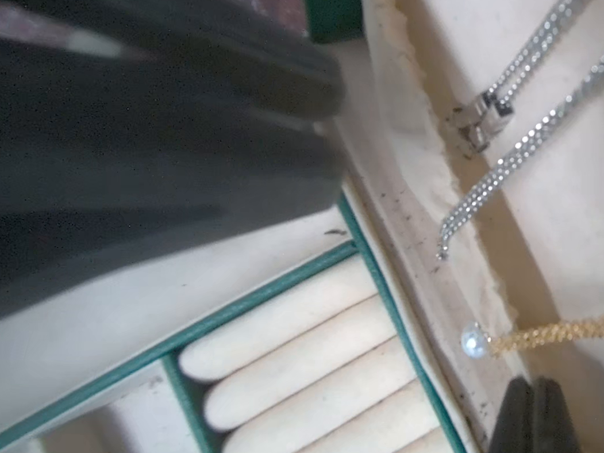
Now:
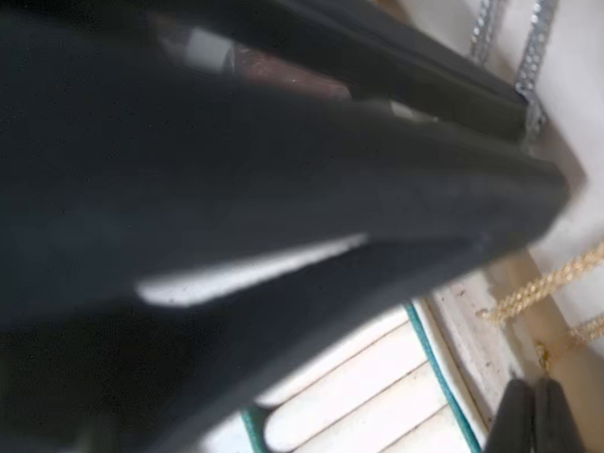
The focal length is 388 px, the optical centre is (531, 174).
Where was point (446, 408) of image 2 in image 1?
[415, 383]
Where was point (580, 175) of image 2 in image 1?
moved
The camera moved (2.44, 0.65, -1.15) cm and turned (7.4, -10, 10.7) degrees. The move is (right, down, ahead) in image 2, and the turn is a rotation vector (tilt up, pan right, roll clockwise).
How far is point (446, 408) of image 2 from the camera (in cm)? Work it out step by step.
In image 1: (415, 383)
Lens distortion: small, but non-square pixels can throw off triangulation
Depth by eye: about 12.8 cm
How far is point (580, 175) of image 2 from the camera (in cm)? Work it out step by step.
In image 1: it moved, so can't triangulate
Depth by eye: about 7.3 cm
